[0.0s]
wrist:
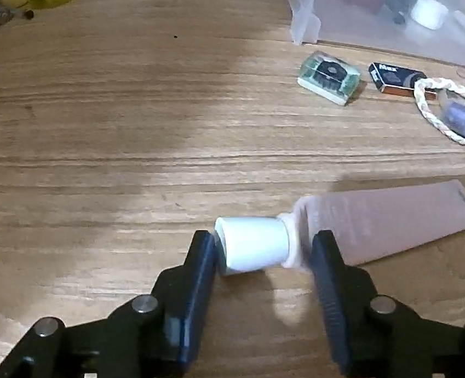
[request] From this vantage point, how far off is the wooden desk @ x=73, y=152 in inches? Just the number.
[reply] 6.3
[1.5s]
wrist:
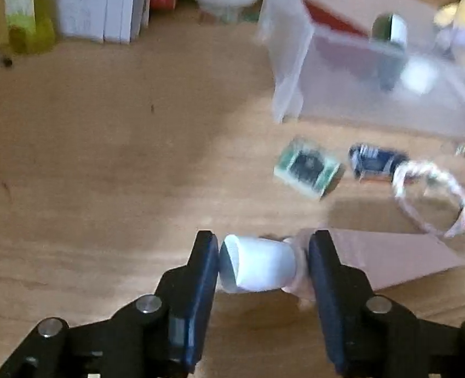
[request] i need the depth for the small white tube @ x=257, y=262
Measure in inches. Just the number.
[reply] 4.3
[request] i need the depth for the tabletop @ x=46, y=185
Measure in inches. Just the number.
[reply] 7.0
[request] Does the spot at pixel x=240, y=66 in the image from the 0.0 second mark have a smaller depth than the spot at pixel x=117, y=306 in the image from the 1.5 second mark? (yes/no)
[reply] no
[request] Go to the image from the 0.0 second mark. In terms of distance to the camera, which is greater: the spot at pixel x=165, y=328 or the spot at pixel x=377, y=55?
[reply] spot at pixel x=377, y=55
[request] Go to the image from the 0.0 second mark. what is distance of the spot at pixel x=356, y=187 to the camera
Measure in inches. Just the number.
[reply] 6.3
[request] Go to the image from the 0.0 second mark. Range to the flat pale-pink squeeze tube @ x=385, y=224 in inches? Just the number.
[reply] 5.6
